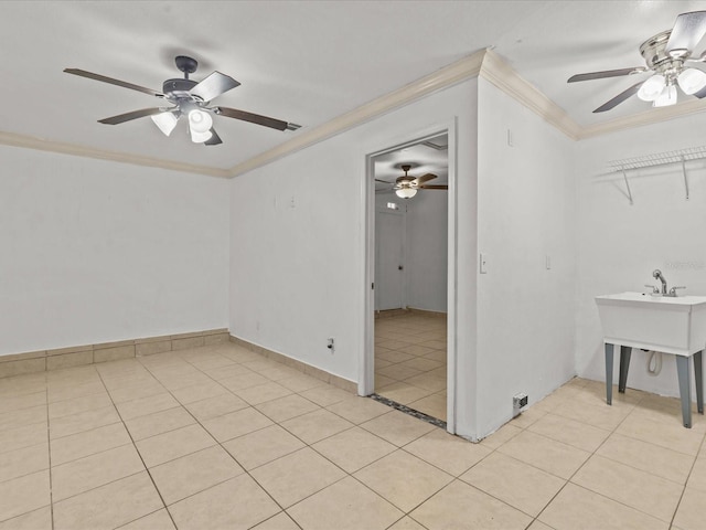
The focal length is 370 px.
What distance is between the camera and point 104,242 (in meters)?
4.20

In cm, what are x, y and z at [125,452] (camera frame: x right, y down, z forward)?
(-135, 111, 217)

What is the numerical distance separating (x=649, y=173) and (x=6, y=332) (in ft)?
20.4

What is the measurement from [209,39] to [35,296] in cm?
346

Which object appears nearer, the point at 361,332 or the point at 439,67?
the point at 439,67

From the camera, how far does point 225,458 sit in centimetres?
209

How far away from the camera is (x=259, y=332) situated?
14.5 ft

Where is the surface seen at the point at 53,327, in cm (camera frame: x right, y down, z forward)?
(-320, 67, 390)

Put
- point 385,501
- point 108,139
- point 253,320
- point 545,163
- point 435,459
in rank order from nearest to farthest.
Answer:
point 385,501 < point 435,459 < point 545,163 < point 108,139 < point 253,320

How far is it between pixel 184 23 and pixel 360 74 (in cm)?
107

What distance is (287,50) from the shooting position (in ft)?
7.09

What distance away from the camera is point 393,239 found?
7.51m

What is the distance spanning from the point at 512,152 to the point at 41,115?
3.85 meters

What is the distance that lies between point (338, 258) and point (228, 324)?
2.54 m

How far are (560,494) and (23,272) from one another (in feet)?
16.2

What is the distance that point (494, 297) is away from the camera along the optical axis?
2.39 m

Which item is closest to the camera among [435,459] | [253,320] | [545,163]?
[435,459]

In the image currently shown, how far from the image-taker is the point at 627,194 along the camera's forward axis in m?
3.24

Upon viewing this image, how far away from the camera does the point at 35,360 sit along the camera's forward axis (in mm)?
3777

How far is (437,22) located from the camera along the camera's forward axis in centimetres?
190

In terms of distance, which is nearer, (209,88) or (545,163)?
(209,88)

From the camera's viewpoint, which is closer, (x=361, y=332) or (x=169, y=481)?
(x=169, y=481)

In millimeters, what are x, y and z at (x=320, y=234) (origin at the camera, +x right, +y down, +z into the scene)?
(-312, -291, 3508)
